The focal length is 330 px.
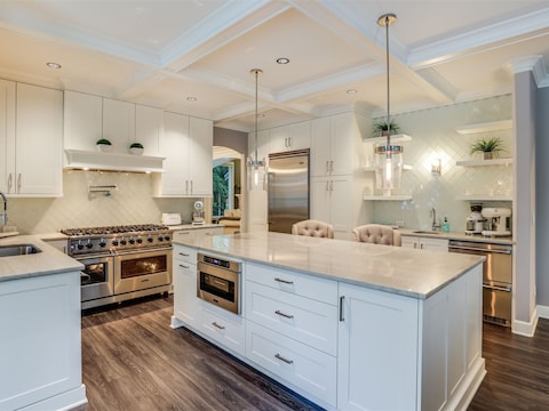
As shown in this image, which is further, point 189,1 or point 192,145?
point 192,145

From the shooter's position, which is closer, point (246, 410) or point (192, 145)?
point (246, 410)

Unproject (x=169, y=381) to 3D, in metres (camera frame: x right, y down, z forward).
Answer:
(-0.76, 1.28, 2.41)

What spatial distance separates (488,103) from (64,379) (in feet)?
16.5

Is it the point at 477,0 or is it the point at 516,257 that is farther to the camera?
the point at 516,257

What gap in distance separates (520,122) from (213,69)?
3.18m

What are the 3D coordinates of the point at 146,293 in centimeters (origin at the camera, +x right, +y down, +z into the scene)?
(-164, 114, 427)

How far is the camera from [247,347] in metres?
2.50

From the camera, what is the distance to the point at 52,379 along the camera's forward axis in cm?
208

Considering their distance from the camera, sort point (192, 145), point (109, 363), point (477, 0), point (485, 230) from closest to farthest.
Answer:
point (477, 0)
point (109, 363)
point (485, 230)
point (192, 145)

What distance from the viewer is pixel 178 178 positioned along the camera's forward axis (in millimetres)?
5012

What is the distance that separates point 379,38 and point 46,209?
13.7ft

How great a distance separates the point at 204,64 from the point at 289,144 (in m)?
2.34

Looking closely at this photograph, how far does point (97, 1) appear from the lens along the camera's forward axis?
7.73 feet

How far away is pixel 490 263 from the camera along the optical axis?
346 cm

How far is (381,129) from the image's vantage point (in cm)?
494

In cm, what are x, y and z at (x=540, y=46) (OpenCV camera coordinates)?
(231, -139, 282)

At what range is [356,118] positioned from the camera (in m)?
4.75

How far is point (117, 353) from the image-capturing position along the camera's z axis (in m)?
2.85

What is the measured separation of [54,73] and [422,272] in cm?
411

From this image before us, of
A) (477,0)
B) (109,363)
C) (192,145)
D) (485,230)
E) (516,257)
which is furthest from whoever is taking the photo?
(192,145)

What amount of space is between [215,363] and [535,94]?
4.25 metres

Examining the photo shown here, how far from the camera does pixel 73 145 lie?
3.98 m
